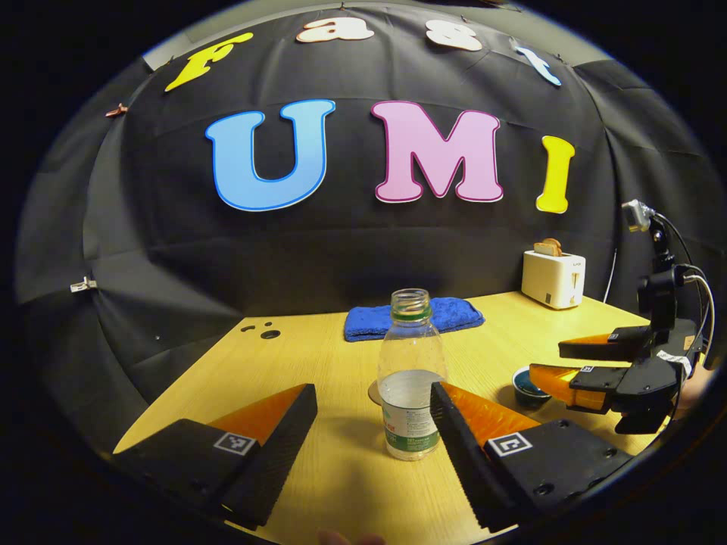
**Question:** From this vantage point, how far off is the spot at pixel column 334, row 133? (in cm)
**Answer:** The spot at pixel column 334, row 133 sits about 48.3 centimeters away.

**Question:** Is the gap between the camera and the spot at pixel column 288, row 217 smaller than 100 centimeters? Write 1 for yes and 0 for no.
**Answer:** 1

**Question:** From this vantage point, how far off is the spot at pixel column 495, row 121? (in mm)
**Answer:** Maybe 496 millimeters.

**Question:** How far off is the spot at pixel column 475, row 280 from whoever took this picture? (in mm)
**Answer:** The camera is 692 millimeters from the spot at pixel column 475, row 280.

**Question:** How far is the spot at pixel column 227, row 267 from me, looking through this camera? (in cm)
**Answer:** Looks like 57.9 centimeters.

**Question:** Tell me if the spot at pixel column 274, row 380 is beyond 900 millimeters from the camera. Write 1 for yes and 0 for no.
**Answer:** 0

